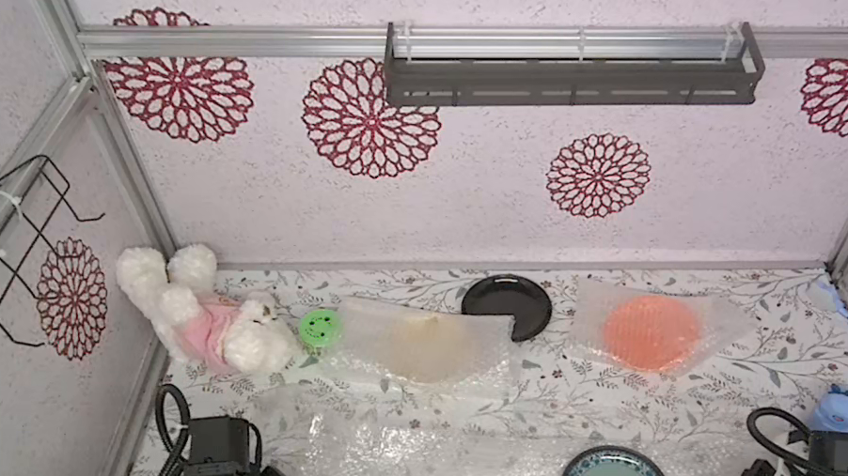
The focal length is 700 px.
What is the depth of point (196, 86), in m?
1.007
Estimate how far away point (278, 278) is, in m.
1.218
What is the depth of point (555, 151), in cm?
110.5
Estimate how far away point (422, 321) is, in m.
1.135
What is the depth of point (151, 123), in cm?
105.1
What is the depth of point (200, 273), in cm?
114.9
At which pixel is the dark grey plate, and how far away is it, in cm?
(504, 293), 118.0 cm
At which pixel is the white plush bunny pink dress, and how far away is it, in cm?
(194, 320), 99.6 cm
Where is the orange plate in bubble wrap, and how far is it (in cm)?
(661, 327), 110.8 cm
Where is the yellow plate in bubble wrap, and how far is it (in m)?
(405, 344), 1.097 m
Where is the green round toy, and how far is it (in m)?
(321, 328), 1.091 m
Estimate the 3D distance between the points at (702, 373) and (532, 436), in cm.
29.7
